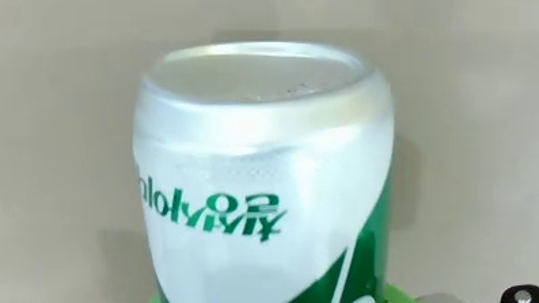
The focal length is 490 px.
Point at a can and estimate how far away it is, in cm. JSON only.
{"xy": [264, 139], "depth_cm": 7.0}
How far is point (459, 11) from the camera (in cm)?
10.5
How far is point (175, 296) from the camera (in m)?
0.084
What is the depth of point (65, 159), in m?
0.132
